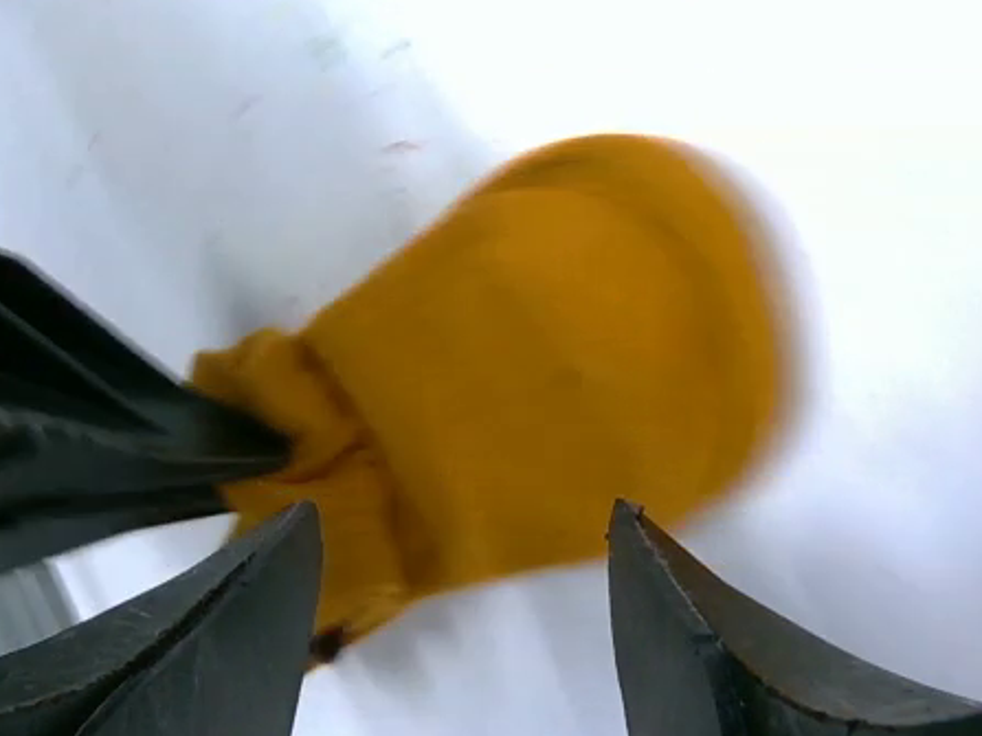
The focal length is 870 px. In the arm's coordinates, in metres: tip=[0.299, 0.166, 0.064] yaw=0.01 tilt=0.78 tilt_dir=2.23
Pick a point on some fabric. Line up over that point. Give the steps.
Fabric: at (570, 348)
Spot straight below the gripper: (580, 453)
Gap right in the image: about -0.002 m
Gap up in the image: about 0.023 m
Image right, in the arm's axes = (cos(yaw), sin(yaw)) = (cos(0.01), sin(0.01)) = (1.000, 0.010)
Image up, in the arm's axes = (-sin(yaw), cos(yaw)) = (-0.010, 1.000)
Move = gap right * image right + gap up * image up = -0.002 * (1.000, 0.010) + 0.023 * (-0.010, 1.000) = (-0.002, 0.023) m
Target = tip + move = (0.299, 0.166) + (-0.002, 0.023) = (0.297, 0.189) m
Length of the move = sqrt((-0.002)^2 + 0.023^2) = 0.023 m
Already lined up (within 0.02 m)? 0.023 >= 0.02, so no
